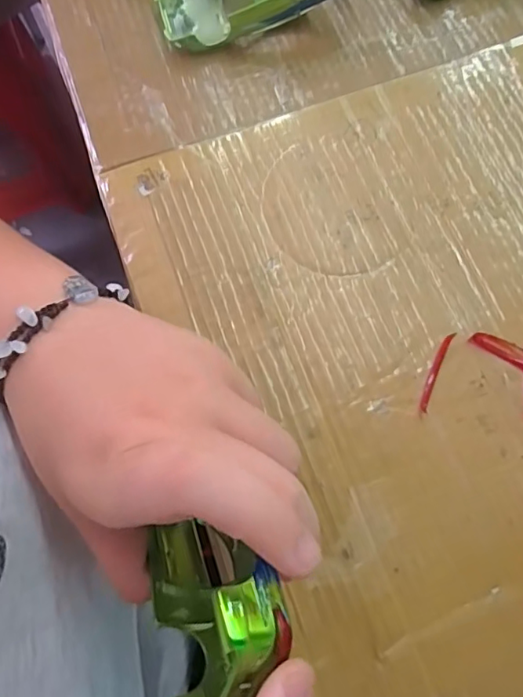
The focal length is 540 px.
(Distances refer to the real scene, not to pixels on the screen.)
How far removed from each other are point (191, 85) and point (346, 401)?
0.21 m

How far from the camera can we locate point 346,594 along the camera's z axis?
10.72 inches

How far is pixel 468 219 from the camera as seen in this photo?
30.7 centimetres

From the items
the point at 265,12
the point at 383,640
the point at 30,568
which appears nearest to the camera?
the point at 30,568

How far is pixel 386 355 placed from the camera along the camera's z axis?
0.951ft

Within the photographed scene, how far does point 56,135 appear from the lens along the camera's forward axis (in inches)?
33.96

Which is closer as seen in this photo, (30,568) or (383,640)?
(30,568)

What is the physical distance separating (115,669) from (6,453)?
0.12m

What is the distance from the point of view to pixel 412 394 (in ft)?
0.94

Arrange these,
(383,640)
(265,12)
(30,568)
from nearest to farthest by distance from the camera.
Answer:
1. (30,568)
2. (383,640)
3. (265,12)

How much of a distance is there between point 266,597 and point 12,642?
0.12 metres

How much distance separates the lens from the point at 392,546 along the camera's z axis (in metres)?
0.28

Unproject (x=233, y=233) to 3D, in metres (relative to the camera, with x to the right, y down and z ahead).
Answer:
(-0.016, -0.067, 0.300)

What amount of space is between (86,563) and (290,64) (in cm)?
30.1

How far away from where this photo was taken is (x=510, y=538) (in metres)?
0.28

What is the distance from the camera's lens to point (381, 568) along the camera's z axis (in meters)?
0.27

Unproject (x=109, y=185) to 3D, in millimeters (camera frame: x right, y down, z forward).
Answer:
(-90, -97, 306)

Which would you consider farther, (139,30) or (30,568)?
(139,30)

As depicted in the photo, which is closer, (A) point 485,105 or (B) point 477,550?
(B) point 477,550

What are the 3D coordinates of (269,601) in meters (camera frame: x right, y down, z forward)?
(0.002, 0.072, 0.168)

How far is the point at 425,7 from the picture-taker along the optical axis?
1.115ft

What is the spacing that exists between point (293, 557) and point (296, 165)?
0.751 ft

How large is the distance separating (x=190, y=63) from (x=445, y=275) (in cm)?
20.7
